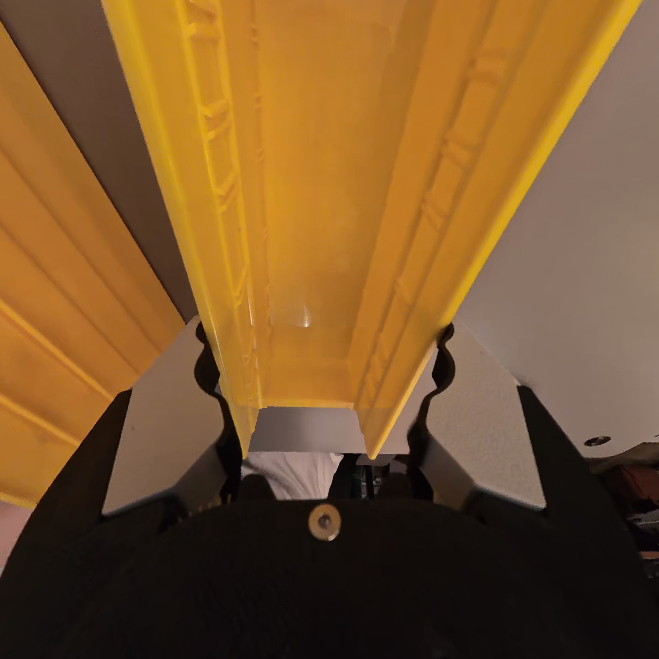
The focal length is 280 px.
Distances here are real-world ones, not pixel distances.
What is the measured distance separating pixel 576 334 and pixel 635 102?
0.627 feet

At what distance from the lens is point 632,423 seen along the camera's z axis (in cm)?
39.5

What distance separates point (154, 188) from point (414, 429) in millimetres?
201

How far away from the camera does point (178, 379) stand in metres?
0.09

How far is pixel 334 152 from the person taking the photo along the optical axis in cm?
16.0

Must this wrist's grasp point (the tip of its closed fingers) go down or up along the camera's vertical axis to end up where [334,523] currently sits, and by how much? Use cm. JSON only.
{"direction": "down", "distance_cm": 4.9}

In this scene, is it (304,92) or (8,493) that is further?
(304,92)

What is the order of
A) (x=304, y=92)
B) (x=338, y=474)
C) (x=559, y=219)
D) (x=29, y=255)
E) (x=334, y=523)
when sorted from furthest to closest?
(x=338, y=474)
(x=559, y=219)
(x=304, y=92)
(x=29, y=255)
(x=334, y=523)

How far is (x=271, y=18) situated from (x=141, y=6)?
0.319ft

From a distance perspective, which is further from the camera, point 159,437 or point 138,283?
point 138,283

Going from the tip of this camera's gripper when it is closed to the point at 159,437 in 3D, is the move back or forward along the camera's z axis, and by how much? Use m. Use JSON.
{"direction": "back", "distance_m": 0.083}

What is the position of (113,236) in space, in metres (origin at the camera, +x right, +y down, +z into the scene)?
(-0.136, -0.058, 0.173)

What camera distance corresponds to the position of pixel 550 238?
19.9 cm

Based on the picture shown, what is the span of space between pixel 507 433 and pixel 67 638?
90 mm

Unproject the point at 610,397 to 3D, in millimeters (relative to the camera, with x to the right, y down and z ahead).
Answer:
(352, 85, 347)

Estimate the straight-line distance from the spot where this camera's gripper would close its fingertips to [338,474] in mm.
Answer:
781

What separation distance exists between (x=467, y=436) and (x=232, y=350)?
11.0 cm

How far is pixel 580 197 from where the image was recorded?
0.18 m

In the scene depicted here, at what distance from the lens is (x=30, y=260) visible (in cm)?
11.8

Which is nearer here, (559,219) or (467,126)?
(467,126)

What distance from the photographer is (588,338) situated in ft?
0.89

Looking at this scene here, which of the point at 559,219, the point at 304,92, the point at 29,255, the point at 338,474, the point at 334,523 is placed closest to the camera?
the point at 334,523

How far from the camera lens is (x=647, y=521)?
2.34 metres

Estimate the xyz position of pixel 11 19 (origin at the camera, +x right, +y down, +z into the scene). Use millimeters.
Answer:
(-141, -138, 123)

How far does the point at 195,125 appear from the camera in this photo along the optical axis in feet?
0.27

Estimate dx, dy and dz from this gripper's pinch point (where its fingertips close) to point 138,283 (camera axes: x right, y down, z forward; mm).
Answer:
(-132, -19, 41)

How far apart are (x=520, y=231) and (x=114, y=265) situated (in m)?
0.27
